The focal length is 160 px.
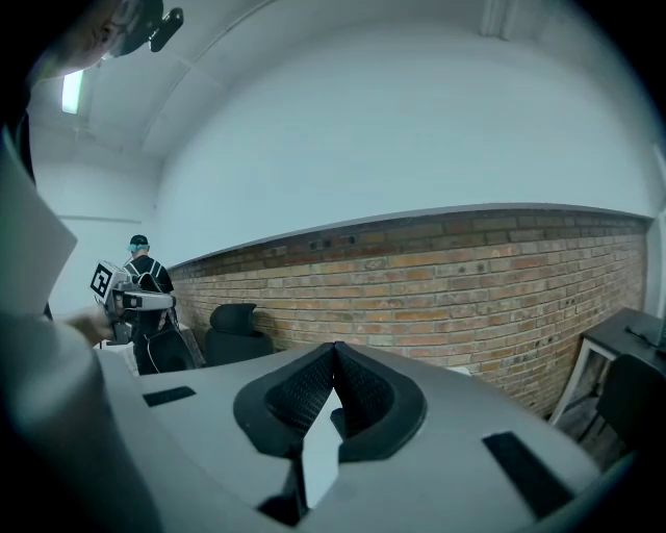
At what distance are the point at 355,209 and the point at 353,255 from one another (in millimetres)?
219

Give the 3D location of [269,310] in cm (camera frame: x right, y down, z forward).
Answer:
(-38.9, 26.3, 87.9)

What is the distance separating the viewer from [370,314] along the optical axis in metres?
0.677

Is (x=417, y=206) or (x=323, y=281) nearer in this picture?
(x=417, y=206)

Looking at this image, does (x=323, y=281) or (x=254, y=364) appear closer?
(x=254, y=364)

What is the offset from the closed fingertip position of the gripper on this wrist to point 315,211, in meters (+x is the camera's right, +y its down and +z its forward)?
(-0.065, -0.266, 0.483)

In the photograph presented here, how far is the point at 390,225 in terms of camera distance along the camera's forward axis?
24.90 inches

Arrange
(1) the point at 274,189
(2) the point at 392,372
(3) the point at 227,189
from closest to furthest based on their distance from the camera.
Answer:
(2) the point at 392,372
(1) the point at 274,189
(3) the point at 227,189

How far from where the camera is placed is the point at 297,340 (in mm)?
818

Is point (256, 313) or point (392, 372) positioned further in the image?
point (256, 313)

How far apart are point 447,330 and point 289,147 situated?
108.9 cm

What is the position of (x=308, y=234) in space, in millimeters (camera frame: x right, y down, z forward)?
(-128, -158, 765)

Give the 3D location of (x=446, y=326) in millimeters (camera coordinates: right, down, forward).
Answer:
(481, 255, 565)

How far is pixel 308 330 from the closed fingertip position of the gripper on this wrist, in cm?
75.1

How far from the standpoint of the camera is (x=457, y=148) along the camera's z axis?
0.397 m

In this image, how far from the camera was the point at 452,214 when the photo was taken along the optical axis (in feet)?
1.776

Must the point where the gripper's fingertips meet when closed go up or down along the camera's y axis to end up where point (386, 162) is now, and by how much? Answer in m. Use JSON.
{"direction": "up", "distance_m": 0.426}

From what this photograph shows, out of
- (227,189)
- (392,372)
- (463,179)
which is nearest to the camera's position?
(392,372)

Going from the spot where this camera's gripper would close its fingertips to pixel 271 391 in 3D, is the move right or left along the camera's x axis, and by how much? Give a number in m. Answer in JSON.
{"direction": "left", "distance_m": 0.018}

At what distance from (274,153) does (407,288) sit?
2.917 ft

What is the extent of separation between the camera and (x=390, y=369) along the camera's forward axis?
0.213 feet

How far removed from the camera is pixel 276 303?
0.856m

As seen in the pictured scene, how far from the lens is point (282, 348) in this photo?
858 millimetres

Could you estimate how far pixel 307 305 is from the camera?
2.577 ft

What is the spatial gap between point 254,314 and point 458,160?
127.7 centimetres

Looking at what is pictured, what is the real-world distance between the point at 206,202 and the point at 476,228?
1531mm

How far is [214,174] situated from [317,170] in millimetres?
826
